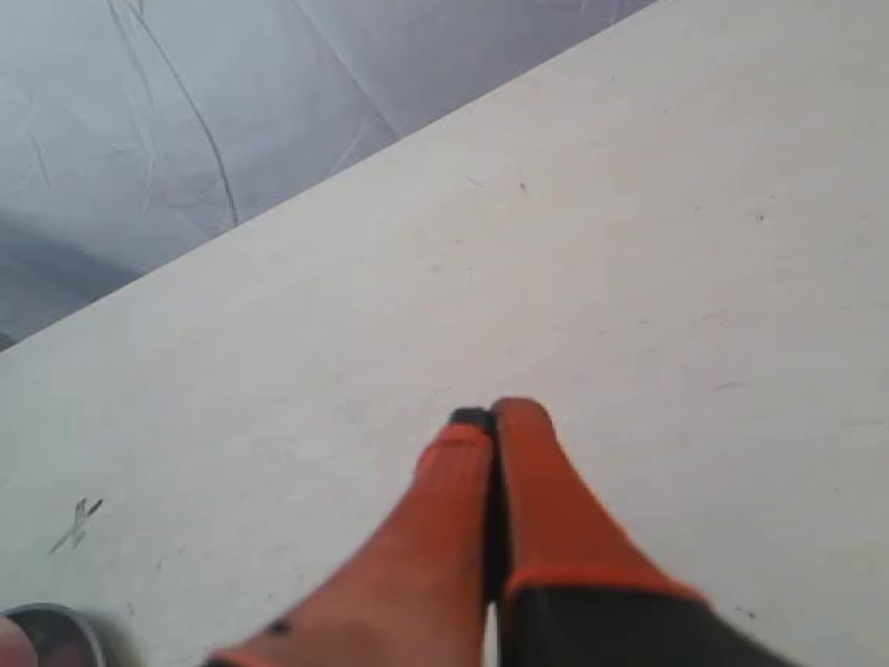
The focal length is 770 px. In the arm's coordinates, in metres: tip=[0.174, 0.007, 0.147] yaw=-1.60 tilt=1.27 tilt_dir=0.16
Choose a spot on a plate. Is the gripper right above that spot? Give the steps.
Plate: at (55, 634)
Going straight down, the gripper lands: below the picture
Gap right in the picture ≈ -0.374 m
Gap up in the picture ≈ 0.117 m
Picture right, in the arm's axes = (cos(yaw), sin(yaw)) = (cos(-1.60), sin(-1.60)) = (-0.029, -1.000)
Picture up, in the arm's axes = (-sin(yaw), cos(yaw)) = (1.000, -0.029)
Move = gap right × picture right + gap up × picture up = -0.374 × (-0.029, -1.000) + 0.117 × (1.000, -0.029) = (0.128, 0.371) m
Target = tip + move = (0.174, 0.007) + (0.128, 0.371) = (0.302, 0.378) m
Length of the move = √(0.128² + 0.371²) = 0.392 m
Lined up (within 0.02 m)? 0.392 ≥ 0.02, so no
